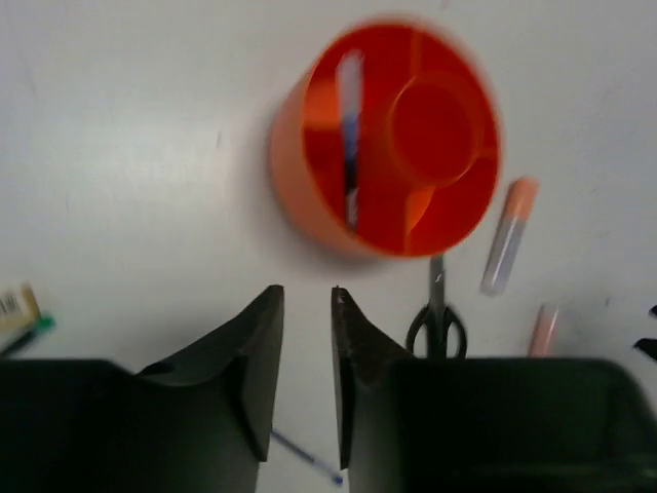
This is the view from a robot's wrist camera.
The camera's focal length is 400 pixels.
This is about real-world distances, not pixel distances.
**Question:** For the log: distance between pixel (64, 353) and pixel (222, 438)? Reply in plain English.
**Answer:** Roughly 25.5cm in a straight line.

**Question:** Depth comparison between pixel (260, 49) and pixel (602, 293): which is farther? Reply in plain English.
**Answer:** Pixel (602, 293), I'd say.

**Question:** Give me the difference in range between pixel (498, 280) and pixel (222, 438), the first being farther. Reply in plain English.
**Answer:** Looks like 32.4cm.

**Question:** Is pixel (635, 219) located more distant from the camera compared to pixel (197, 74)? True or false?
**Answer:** true

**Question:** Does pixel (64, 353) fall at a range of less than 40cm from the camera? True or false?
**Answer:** true

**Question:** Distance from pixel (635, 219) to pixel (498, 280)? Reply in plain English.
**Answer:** Around 23.6cm.

